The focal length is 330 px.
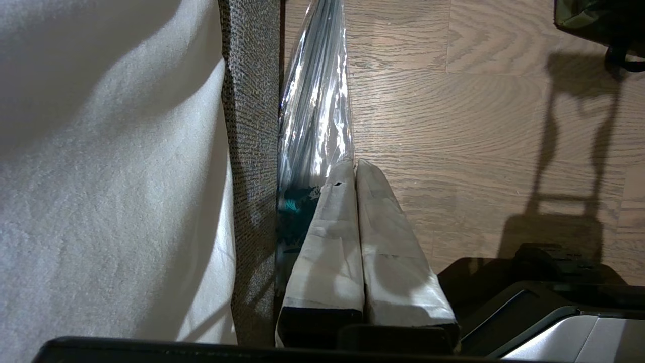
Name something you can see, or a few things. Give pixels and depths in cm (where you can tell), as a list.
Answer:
- sofa (249,125): 28.0 cm
- clear plastic bag (315,101)

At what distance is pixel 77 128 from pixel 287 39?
488 millimetres

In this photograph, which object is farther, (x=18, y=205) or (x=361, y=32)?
(x=361, y=32)

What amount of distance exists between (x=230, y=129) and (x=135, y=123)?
0.113m

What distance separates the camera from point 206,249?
18.9 cm

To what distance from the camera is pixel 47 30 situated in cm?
8.3

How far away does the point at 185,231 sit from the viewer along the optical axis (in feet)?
0.492

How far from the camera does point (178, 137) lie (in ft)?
0.505

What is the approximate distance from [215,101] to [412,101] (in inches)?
15.98

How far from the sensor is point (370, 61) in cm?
52.9

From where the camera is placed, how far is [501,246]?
0.556 m

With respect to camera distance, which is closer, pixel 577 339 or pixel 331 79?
pixel 577 339

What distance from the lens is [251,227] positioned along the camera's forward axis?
29.8cm

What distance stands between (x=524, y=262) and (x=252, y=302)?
437 millimetres

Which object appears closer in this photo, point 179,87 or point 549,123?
point 179,87

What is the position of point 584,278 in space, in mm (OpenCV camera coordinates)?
(338, 121, 419)

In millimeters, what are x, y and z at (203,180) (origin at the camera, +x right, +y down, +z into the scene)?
(-63, -2, 175)

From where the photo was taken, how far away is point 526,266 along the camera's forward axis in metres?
0.504
